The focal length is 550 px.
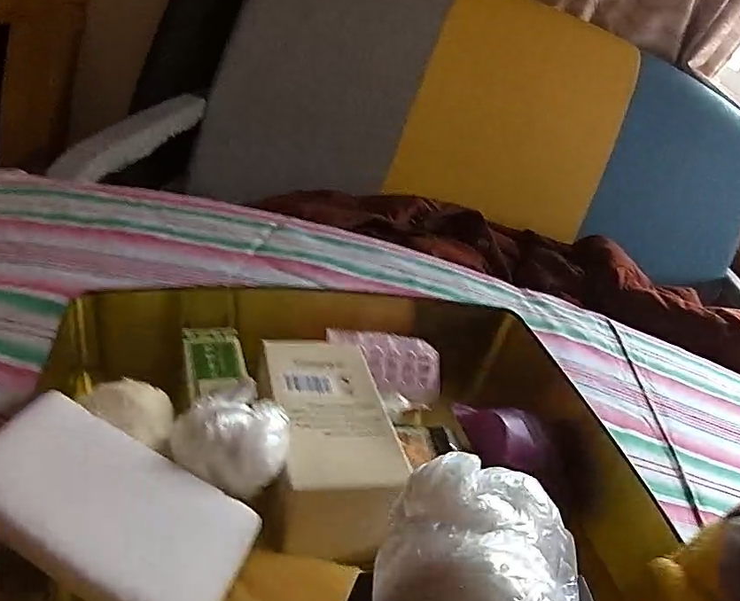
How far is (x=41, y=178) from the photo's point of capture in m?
0.521

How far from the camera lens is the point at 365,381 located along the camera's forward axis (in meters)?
0.255

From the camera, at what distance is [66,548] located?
131 millimetres

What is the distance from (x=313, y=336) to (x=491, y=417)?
11.8cm

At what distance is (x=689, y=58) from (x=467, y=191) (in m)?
0.622

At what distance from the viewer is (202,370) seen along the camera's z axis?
269 millimetres

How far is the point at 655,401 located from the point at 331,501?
351mm

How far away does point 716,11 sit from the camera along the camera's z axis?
2.977 feet

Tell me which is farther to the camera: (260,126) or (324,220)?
(260,126)

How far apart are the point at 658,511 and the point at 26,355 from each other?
1.216ft

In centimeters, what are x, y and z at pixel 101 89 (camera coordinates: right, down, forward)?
(-71.0, -59.0, 124.1)

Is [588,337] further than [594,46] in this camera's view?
No

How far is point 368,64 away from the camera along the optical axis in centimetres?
95.4

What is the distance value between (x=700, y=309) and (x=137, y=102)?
44.56 inches

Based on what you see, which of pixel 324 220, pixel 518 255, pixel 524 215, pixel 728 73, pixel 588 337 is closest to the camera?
pixel 588 337

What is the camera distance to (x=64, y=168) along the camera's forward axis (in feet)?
1.997

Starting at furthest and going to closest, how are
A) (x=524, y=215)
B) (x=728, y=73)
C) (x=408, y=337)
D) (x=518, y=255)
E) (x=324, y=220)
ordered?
(x=728, y=73)
(x=524, y=215)
(x=518, y=255)
(x=324, y=220)
(x=408, y=337)

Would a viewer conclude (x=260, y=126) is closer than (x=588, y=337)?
No

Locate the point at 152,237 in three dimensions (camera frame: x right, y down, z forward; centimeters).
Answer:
(-18.7, -6.3, 44.6)

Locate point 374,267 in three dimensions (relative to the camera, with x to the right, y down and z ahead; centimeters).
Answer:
(0.3, -2.9, 47.8)

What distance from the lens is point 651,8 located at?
38.98 inches

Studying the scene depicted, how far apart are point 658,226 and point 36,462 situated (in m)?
1.118

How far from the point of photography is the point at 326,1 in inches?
36.63
